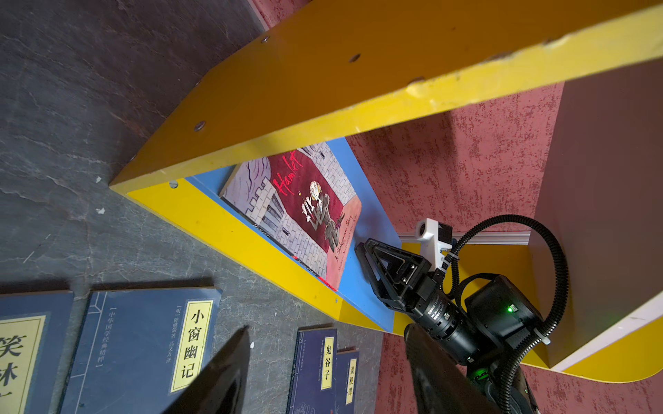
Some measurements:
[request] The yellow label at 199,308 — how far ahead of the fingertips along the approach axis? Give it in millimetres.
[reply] Roughly 149 mm.
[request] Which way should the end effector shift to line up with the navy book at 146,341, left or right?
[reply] Left.
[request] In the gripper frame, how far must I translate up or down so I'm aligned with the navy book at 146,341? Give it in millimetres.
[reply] 145 mm down.
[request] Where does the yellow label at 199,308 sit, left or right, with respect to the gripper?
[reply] Left.
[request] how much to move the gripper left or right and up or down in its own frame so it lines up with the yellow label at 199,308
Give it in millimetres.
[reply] 161 mm left, 151 mm down.
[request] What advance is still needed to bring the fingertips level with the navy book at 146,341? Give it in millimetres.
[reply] Roughly 103 mm.
